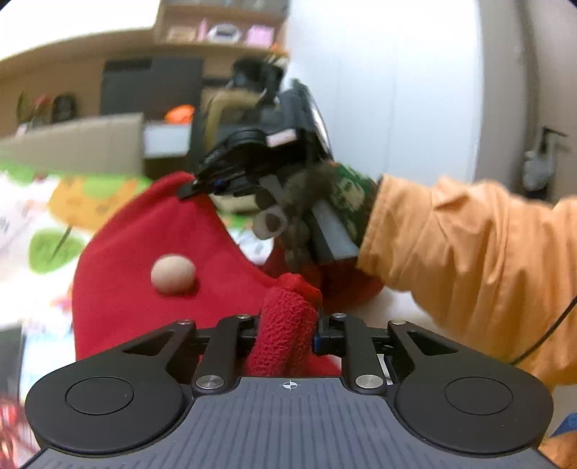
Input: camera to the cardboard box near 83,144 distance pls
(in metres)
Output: around 1.005 metres
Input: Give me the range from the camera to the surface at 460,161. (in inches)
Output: around 27.3 inches
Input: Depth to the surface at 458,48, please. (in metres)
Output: around 0.570 metres
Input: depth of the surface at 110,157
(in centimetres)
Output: around 110.4 centimetres
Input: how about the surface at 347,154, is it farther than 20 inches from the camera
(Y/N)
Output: Y
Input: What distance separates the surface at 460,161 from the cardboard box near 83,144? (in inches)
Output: around 63.7 inches
